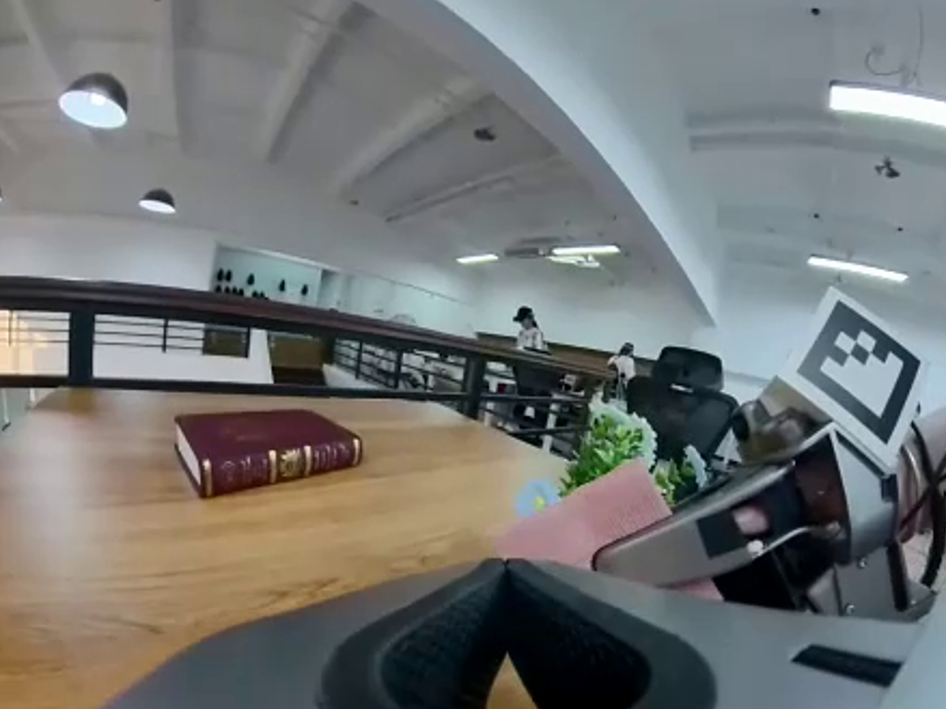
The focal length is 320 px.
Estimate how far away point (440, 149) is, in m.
3.289
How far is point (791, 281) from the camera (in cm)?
359.9
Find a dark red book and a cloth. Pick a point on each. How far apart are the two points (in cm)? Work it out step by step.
Dark red book: pixel (263, 449), depth ≈ 33.1 cm
Cloth: pixel (587, 522), depth ≈ 16.3 cm
Offset across the image ≈ 32.6 cm
Depth offset = 33.1 − 16.3 = 16.8 cm
Distance = √(offset across the image² + depth offset²) = √(32.6² + 16.8²) = 36.7 cm
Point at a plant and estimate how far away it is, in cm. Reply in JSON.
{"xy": [619, 445], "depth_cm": 23.6}
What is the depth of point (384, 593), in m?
0.074
